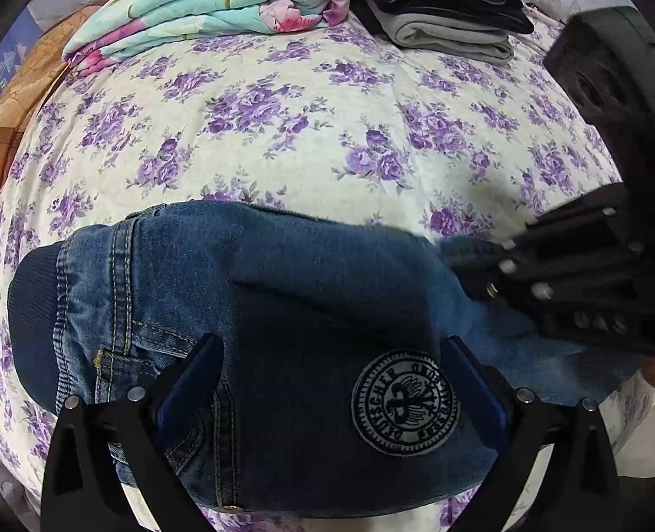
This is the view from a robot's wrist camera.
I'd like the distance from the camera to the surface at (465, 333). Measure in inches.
4.9 inches

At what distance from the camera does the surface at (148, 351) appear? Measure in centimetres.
10.5 centimetres

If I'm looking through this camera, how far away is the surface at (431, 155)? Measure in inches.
7.1 inches

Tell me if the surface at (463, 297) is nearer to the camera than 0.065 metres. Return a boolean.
False

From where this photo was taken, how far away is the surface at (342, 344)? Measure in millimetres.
119 millimetres

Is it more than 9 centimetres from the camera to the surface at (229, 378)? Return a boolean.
True

